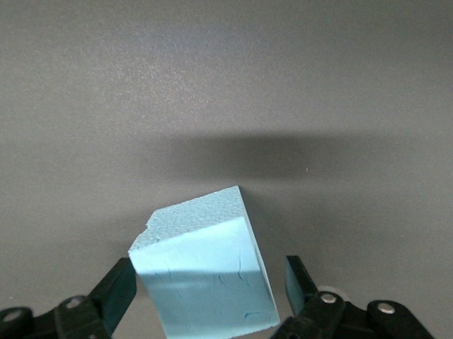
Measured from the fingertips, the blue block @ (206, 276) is 4.2cm away.
